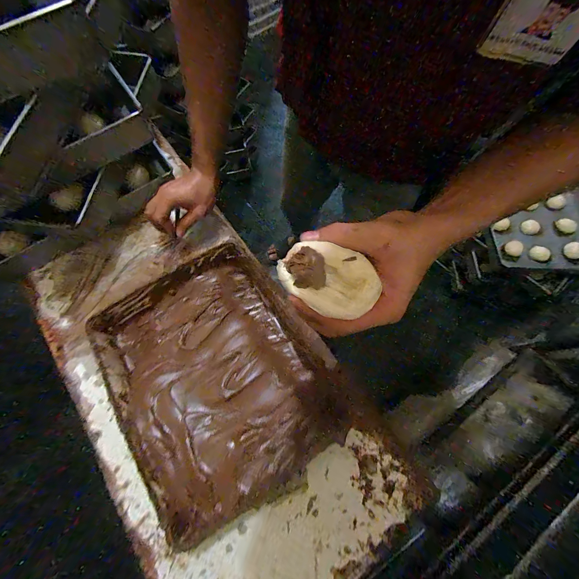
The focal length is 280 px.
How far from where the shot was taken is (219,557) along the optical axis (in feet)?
1.247

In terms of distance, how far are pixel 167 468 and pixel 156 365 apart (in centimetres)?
14.8

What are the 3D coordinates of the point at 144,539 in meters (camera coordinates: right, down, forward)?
(-0.204, 0.352, 0.389)

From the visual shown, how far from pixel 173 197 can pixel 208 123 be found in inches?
5.21

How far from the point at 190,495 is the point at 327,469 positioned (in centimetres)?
19.5

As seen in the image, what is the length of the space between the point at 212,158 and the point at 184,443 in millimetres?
455

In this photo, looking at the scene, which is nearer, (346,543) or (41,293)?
(346,543)

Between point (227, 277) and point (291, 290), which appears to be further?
point (227, 277)

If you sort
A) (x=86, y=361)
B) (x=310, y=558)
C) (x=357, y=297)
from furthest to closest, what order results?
(x=86, y=361) > (x=310, y=558) > (x=357, y=297)

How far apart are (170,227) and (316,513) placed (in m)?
0.504

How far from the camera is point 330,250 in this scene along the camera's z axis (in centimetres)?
20.5

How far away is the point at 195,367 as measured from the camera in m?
0.450

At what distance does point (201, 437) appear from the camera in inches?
15.82

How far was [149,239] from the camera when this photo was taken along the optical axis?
56.5cm

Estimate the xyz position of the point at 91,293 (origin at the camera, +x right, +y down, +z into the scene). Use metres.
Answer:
(-0.380, 0.007, 0.529)

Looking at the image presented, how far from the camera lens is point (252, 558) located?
0.380m

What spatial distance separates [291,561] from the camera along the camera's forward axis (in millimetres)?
378

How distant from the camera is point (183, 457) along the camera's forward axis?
0.388 meters

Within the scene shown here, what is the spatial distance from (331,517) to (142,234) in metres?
0.596

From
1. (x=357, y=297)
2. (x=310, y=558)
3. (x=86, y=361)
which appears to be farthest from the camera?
(x=86, y=361)

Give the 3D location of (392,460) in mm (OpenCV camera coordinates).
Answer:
(155, 257, 416)

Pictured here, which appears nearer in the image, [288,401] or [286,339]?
[288,401]

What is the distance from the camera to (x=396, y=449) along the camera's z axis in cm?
42.0
